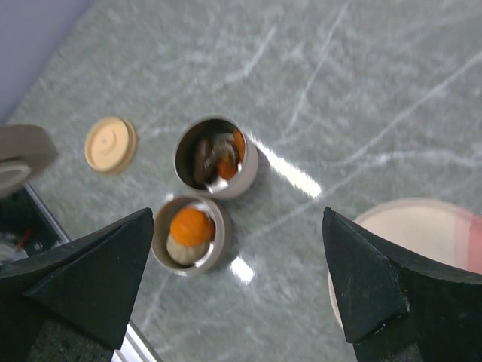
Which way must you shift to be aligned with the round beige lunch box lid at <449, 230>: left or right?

My answer: right.

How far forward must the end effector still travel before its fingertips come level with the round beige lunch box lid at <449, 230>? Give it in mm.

About 99 mm along the axis.

